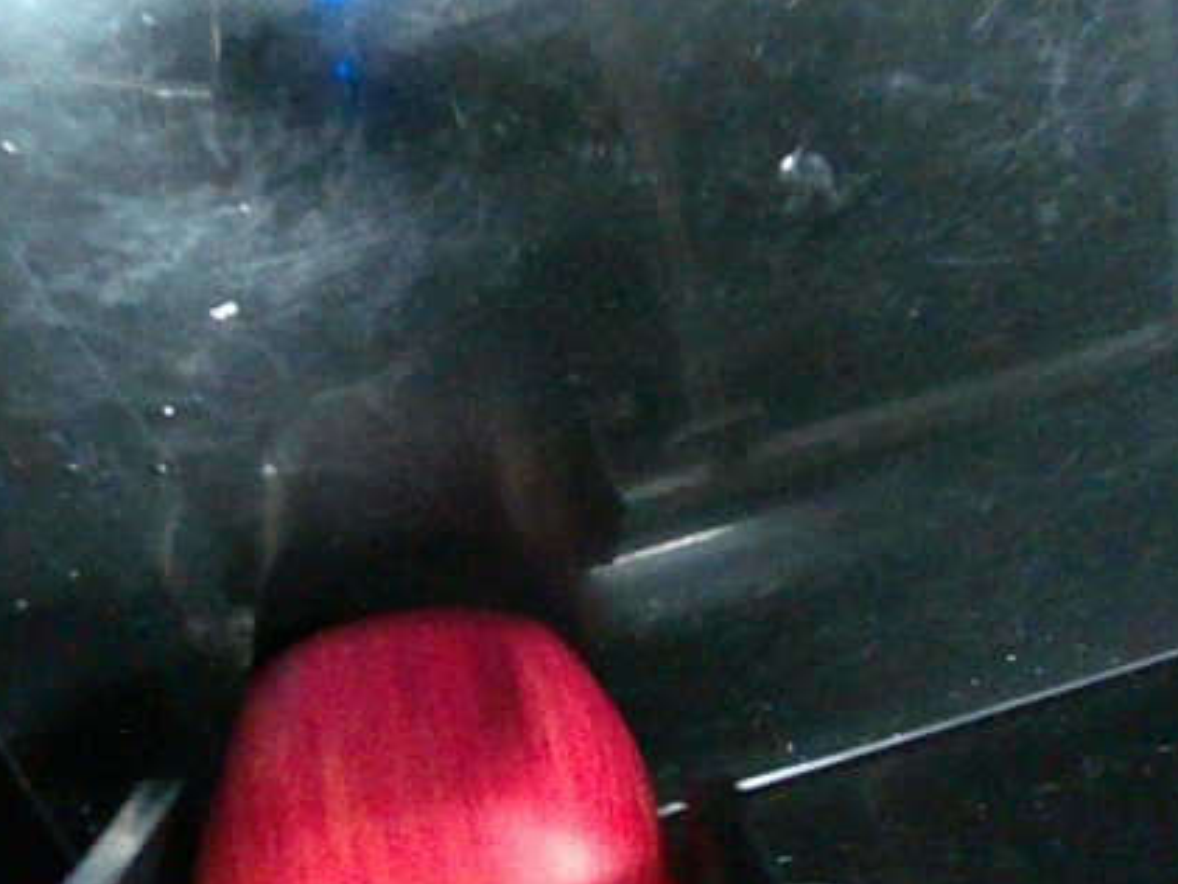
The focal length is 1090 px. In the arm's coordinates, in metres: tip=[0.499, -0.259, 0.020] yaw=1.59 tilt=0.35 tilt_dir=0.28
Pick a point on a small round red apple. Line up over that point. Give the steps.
Small round red apple: pixel (435, 846)
Spot straight below the gripper: (435, 707)
Offset right in the picture ≈ -0.002 m
Offset up in the picture ≈ 0.026 m, ignoring height (the point only appears below the landing spot because of the viewpoint)
Picture right, in the arm's axes = (cos(yaw), sin(yaw)) = (cos(1.59), sin(1.59)) = (-0.019, 1.000)
Picture up, in the arm's axes = (-sin(yaw), cos(yaw)) = (-1.000, -0.019)
Move = offset right * picture right + offset up * picture up = -0.002 * (-0.019, 1.000) + 0.026 * (-1.000, -0.019) = (-0.026, -0.002) m
Target = tip + move = (0.499, -0.259) + (-0.026, -0.002) = (0.473, -0.261) m
Length of the move = sqrt((-0.026)^2 + (-0.002)^2) = 0.026 m
Lined up to begin with (within 0.02 m)? 0.026 >= 0.02, so no
